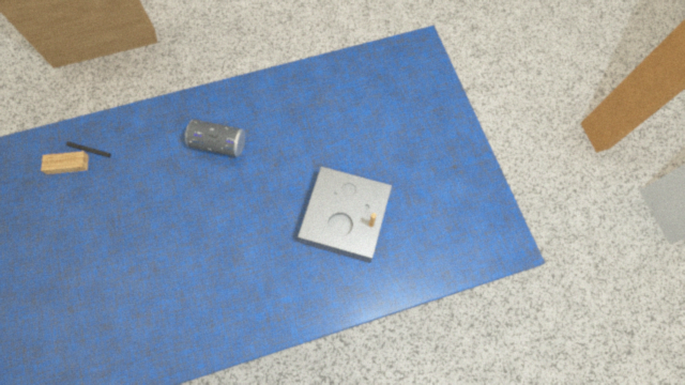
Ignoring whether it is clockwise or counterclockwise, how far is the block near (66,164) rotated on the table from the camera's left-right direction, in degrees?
6

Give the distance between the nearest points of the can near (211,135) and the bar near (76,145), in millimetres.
186

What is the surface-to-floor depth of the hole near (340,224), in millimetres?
18

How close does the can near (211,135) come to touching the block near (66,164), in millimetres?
239

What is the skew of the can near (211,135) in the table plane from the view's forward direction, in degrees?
80

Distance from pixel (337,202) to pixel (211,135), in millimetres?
325

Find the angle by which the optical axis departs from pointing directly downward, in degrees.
20

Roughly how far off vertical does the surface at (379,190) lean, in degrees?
90

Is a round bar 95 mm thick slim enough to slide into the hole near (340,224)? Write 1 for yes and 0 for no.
0

